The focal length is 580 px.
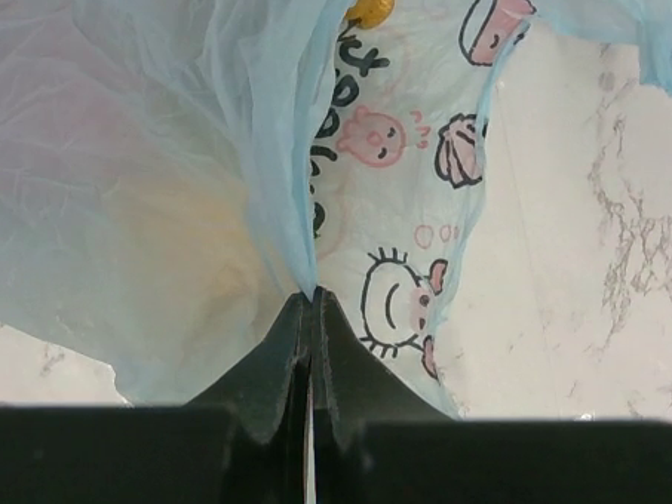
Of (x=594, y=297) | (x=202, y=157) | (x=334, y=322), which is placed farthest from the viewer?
(x=594, y=297)

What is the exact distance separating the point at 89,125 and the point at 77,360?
0.427ft

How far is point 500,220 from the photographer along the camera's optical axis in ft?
1.243

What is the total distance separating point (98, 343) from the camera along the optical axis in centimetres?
31.0

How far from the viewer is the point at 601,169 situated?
1.291ft

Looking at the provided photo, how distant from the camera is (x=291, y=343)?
10.6 centimetres

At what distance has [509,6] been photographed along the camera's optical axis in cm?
33.0

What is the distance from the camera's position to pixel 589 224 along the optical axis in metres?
0.398

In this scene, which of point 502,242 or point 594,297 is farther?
point 594,297

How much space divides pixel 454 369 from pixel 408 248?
110 mm

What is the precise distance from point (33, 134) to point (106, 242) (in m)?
0.066

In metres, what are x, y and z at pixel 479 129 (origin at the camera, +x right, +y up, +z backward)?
(0.082, 0.070, -0.333)

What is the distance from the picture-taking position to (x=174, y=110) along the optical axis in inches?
11.26

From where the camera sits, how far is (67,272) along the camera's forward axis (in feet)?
0.966

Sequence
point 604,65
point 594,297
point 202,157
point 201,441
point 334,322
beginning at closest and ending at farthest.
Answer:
point 201,441, point 334,322, point 202,157, point 604,65, point 594,297

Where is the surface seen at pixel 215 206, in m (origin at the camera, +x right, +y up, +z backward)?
(-0.060, 0.023, -0.288)

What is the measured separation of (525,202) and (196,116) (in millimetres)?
219

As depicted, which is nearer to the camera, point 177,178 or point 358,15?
point 177,178

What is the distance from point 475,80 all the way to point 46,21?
0.759ft

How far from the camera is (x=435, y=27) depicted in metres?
0.323

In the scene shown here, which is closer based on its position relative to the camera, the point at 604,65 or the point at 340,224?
the point at 340,224

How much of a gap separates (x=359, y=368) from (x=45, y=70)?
0.266 metres

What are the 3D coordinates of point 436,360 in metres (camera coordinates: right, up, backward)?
(0.065, -0.070, -0.383)
